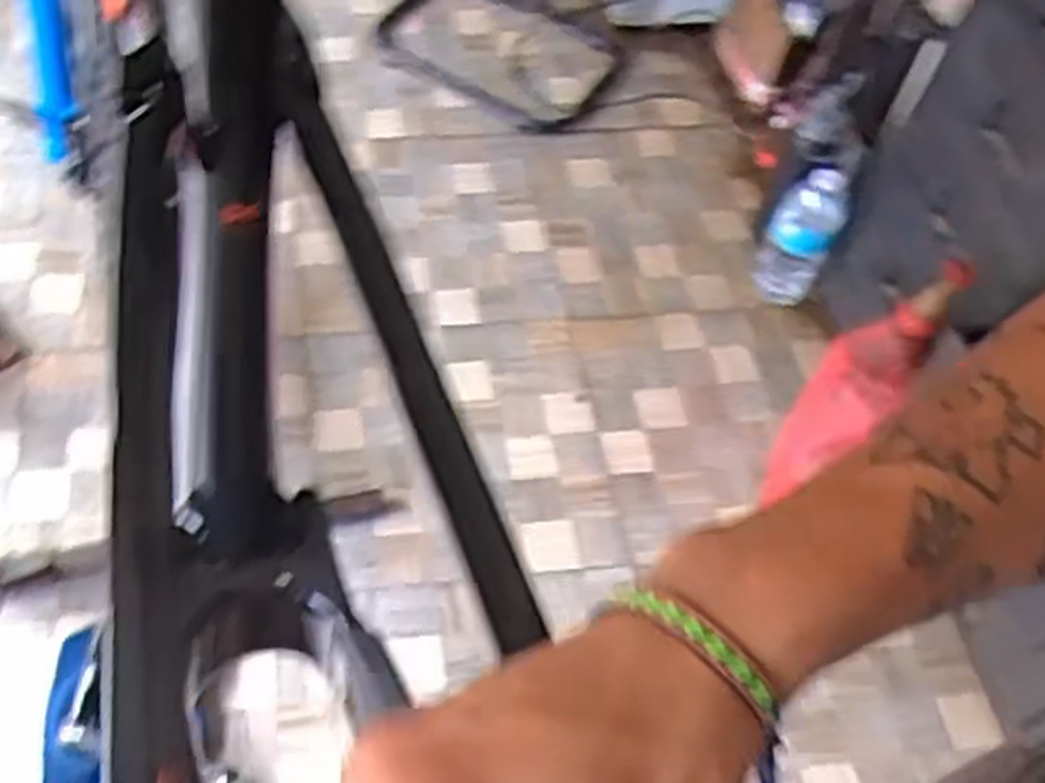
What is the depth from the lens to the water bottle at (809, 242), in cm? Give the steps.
Edge pixels: (837, 164), (765, 300)
True size across the view ≈ 23.3 cm
Size in pixels = √((837 - 765)² + (300 - 164)²) = 154 px
Focal length ≈ 1120 px
Distance from the camera = focal length × true size / size in pixels = 1120 × 23.3 / 154 = 169.5 cm
